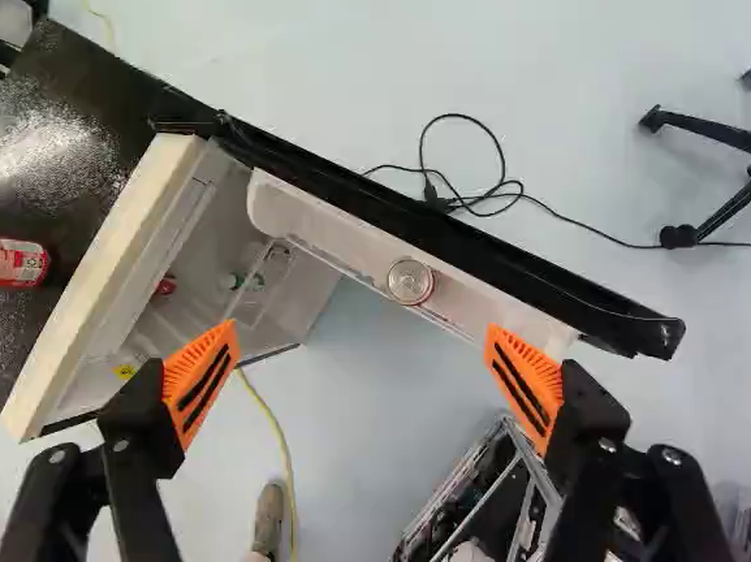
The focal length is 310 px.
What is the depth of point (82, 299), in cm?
36.6
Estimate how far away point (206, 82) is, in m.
1.385
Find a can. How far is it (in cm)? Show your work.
Pixel: (410, 280)
Edges: (387, 282), (434, 282)
Apparent size = 434 - 387 = 47 px
True size ≈ 5.2 cm
Distance = focal length * true size / apparent size = 310 * 5.2 / 47 = 34.3 cm
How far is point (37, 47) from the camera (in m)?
0.448
